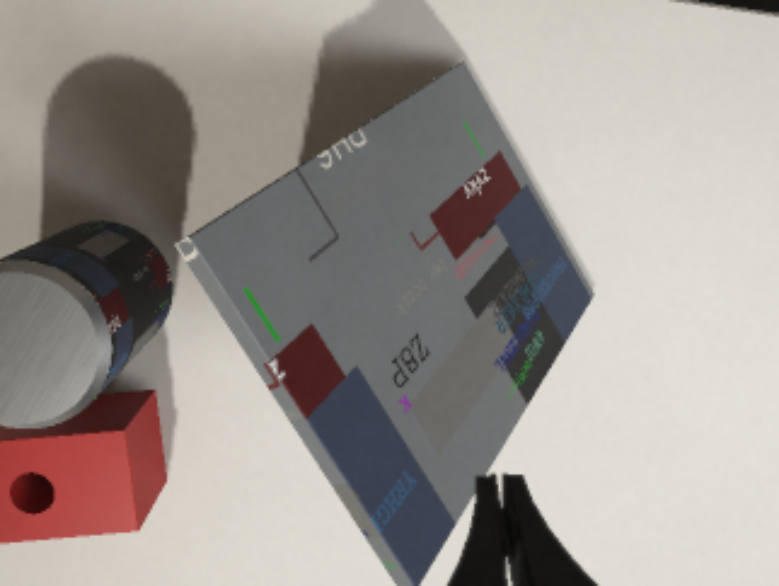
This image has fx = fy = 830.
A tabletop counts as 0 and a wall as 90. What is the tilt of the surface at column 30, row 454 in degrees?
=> Around 0 degrees.
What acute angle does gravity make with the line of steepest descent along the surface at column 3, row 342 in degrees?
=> Around 90 degrees.
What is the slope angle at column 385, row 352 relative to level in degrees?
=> Around 55 degrees.
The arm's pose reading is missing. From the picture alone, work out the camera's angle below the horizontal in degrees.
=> Around 76 degrees.
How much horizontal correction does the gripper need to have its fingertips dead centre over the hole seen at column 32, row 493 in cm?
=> Around 23.4 cm.
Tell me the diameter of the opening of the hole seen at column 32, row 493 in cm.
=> Around 2.2 cm.
